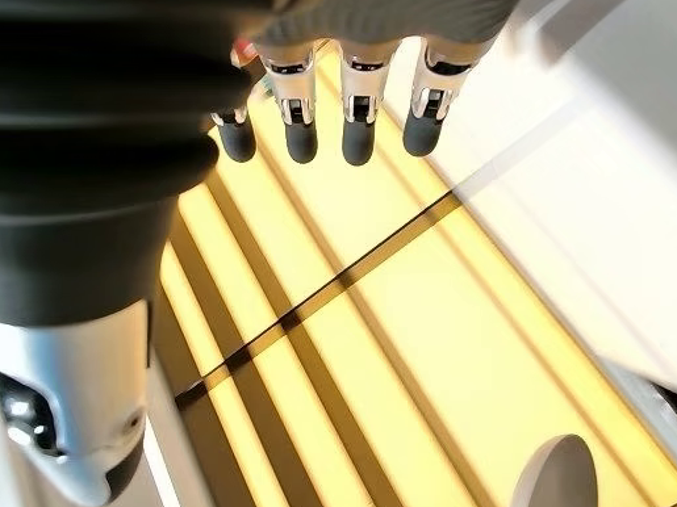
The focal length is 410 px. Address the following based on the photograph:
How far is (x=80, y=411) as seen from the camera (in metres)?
0.075

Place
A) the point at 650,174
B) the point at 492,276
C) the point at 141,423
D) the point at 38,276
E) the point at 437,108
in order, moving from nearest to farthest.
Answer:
the point at 38,276 → the point at 141,423 → the point at 437,108 → the point at 650,174 → the point at 492,276

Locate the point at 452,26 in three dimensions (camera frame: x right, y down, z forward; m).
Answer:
(0.022, -0.045, 0.086)

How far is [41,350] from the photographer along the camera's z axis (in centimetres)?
6.6

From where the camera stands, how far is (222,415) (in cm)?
90.9

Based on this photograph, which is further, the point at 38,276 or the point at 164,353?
the point at 164,353

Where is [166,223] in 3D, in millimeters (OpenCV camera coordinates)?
(-30, -5, 70)

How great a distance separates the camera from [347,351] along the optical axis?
85.0 centimetres

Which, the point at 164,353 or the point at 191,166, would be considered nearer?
the point at 191,166

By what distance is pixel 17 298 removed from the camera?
60mm

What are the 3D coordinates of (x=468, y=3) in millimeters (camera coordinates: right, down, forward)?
(24, -46, 80)

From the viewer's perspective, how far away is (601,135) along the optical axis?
0.654 feet

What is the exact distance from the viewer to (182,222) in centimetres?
99.7

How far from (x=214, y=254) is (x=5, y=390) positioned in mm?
910

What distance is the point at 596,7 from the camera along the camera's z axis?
181mm

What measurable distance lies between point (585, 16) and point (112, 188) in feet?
0.664

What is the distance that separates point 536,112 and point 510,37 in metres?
0.043

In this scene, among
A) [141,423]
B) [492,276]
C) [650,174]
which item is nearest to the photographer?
[141,423]

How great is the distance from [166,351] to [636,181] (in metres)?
0.970

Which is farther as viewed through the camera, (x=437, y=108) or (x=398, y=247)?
(x=398, y=247)

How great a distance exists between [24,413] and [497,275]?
2.601 ft

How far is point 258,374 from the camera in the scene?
2.934 ft

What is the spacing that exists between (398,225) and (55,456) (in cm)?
77.7
